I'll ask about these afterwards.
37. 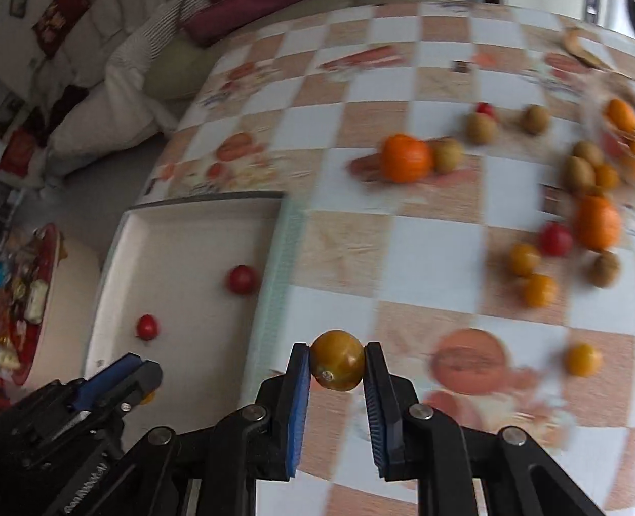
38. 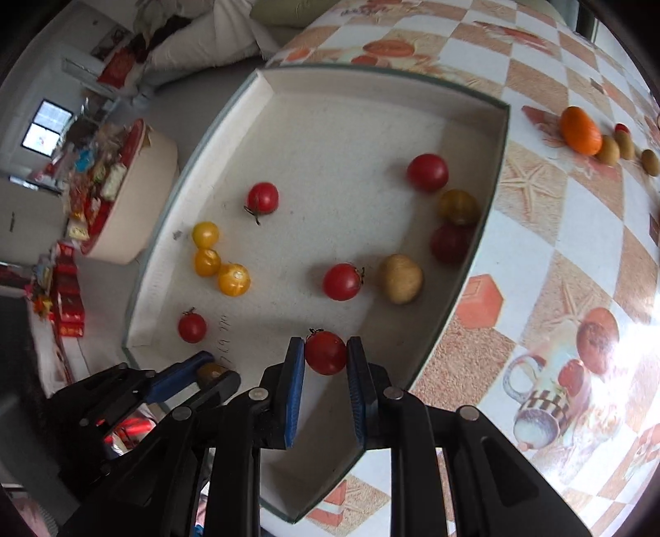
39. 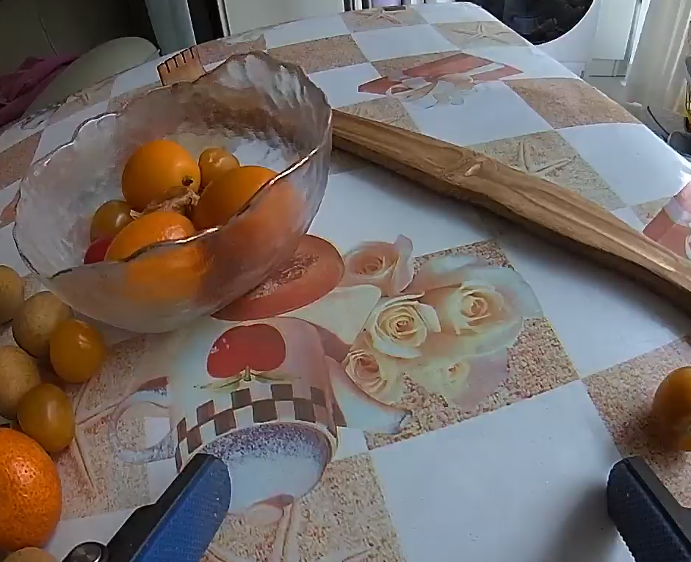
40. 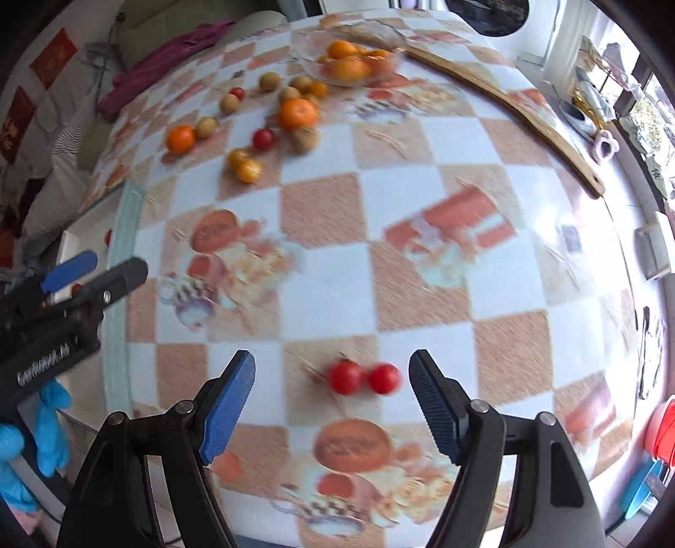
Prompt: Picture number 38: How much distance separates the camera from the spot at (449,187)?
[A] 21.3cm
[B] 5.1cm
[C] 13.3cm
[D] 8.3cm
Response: [C] 13.3cm

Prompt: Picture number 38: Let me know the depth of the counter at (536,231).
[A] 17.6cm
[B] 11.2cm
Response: [B] 11.2cm

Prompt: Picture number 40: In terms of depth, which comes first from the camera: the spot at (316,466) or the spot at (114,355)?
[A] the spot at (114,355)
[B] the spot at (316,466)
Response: [B] the spot at (316,466)

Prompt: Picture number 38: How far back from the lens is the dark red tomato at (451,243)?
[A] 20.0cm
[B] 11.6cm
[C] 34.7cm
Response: [B] 11.6cm

